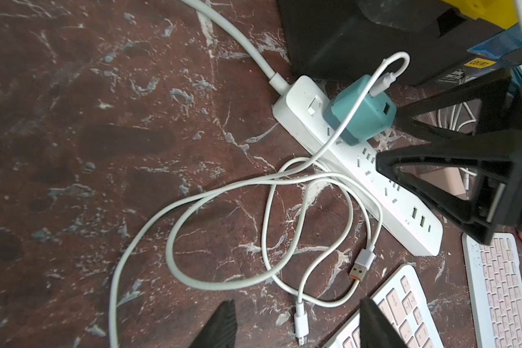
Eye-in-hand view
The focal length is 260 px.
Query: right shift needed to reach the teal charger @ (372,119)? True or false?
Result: True
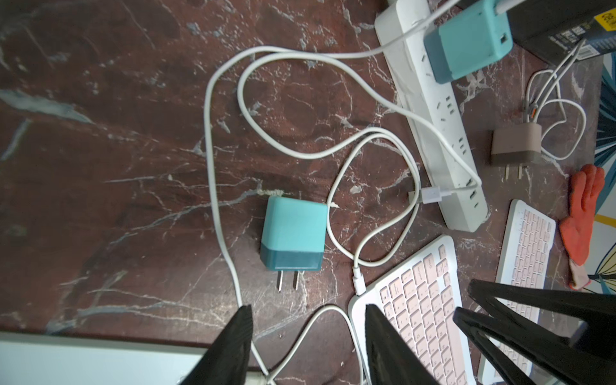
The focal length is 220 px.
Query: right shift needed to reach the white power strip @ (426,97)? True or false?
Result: True
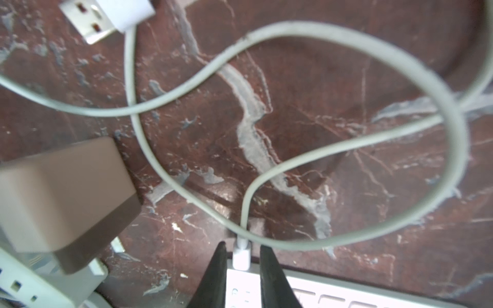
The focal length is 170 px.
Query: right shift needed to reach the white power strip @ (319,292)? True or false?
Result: True
